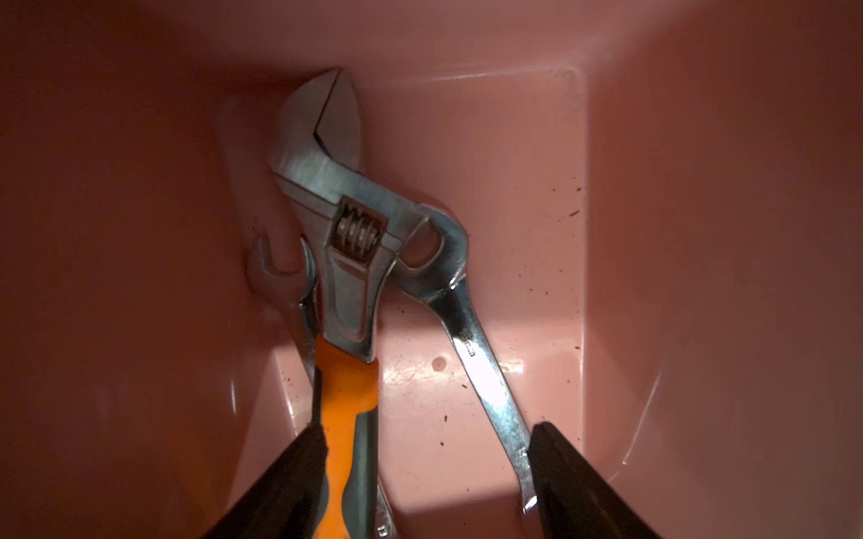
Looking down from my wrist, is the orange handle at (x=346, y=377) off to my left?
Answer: Yes
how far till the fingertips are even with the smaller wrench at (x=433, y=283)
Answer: 4.1 cm
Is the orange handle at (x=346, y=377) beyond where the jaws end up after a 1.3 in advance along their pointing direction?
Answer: No
